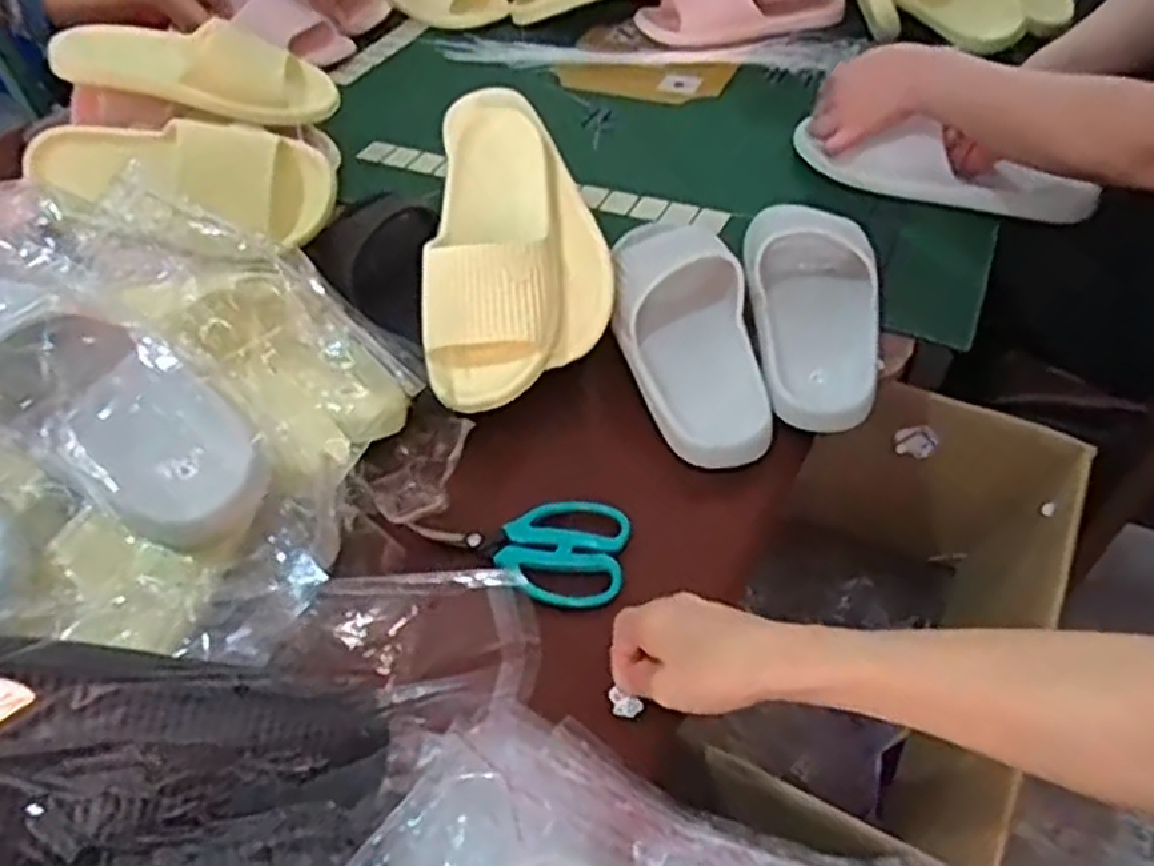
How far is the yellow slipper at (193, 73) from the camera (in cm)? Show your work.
Opposite edges: (50, 39), (340, 104)
Physical size across the view ≈ 27.8 cm
Size in the image = √((340 - 50)² + (104 - 39)²) = 297 px
Focal length ≈ 960 px
Distance = focal length · physical size / size in the image = 960 · 27.8 / 297 = 89.9 cm
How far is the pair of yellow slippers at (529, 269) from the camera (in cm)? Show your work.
Opposite edges: (497, 86), (495, 408)
Physical size across the view ≈ 26.1 cm
Size in the image = √((497 - 495)² + (408 - 86)²) = 322 px
Distance = focal length · physical size / size in the image = 960 · 26.1 / 322 = 77.8 cm
